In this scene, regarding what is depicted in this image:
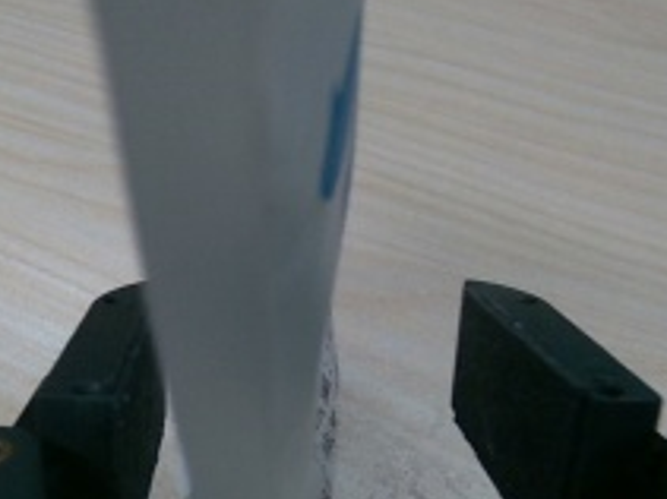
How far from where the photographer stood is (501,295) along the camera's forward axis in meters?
0.10

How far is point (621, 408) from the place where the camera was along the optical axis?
7.3 centimetres

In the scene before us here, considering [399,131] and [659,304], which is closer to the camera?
[659,304]

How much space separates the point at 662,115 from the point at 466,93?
6.4 cm

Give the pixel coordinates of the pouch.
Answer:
(244, 225)

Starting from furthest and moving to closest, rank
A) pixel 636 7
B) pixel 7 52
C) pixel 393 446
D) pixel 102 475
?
pixel 636 7
pixel 7 52
pixel 393 446
pixel 102 475

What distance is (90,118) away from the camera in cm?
22.0

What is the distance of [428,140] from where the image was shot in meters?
0.23

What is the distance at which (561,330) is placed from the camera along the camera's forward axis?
0.09m

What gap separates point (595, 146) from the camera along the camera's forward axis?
0.23 metres

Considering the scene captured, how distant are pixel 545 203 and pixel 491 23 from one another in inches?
3.86

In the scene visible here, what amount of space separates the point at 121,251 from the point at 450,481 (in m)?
0.10

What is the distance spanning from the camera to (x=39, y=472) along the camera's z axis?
60 millimetres

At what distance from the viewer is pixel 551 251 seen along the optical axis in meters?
0.20

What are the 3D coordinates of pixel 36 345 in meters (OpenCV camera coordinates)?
(-0.073, 0.024, 0.161)

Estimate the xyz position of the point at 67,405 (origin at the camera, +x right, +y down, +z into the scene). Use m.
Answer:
(-0.027, 0.016, 0.066)

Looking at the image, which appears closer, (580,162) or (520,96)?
(580,162)

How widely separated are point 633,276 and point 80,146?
0.17m
